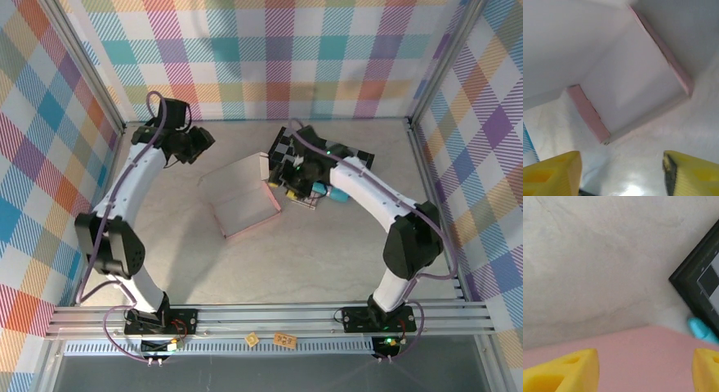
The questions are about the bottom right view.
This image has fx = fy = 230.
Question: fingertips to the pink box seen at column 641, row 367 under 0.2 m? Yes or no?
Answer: yes

